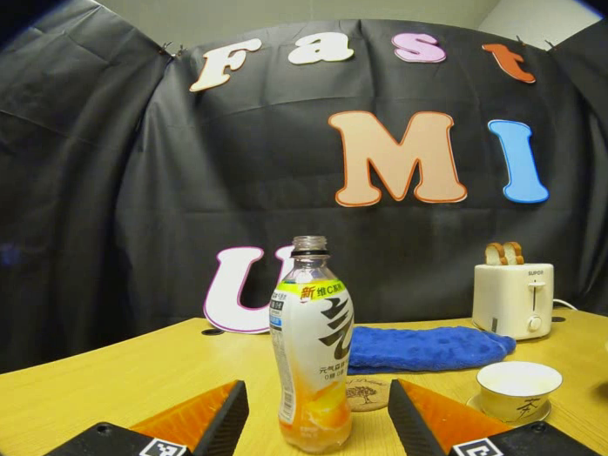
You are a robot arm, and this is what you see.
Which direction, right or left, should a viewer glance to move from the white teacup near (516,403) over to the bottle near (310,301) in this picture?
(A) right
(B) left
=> B
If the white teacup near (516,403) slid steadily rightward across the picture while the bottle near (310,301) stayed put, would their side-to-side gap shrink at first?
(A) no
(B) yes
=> A
